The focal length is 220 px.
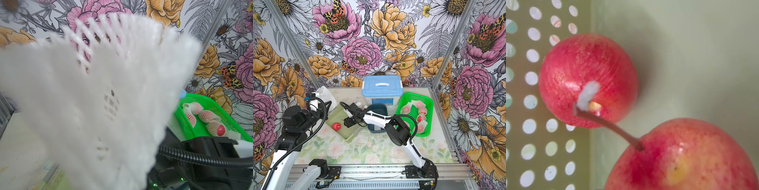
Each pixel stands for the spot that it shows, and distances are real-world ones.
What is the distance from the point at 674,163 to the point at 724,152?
0.72 inches

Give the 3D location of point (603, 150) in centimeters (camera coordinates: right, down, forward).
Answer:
(-2.1, 4.1, 19.4)

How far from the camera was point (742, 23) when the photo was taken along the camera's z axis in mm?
140

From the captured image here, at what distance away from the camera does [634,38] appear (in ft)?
0.61

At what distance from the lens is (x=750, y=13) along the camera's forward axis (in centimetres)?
13.7

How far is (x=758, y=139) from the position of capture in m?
0.13

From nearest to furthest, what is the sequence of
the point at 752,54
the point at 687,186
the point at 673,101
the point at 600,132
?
the point at 687,186 < the point at 752,54 < the point at 673,101 < the point at 600,132

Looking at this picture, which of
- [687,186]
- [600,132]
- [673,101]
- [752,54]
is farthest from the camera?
[600,132]

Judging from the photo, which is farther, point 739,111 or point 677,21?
point 677,21

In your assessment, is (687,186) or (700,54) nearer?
(687,186)

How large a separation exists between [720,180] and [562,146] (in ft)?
0.45

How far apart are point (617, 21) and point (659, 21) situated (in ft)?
0.14

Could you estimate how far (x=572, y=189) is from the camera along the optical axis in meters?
0.19

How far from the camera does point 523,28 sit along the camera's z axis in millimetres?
171

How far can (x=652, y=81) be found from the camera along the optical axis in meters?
0.17

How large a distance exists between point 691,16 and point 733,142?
4.25 inches

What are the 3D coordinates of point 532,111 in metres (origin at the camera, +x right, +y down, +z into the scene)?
(-0.065, 0.009, 0.170)

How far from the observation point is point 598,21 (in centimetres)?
20.9

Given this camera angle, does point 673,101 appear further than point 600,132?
No

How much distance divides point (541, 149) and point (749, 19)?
166 millimetres

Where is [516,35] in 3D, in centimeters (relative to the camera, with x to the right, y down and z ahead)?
(-7.5, -3.8, 16.7)

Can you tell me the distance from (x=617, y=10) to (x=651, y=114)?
9.2 centimetres

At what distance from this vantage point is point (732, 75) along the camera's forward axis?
14.2 cm
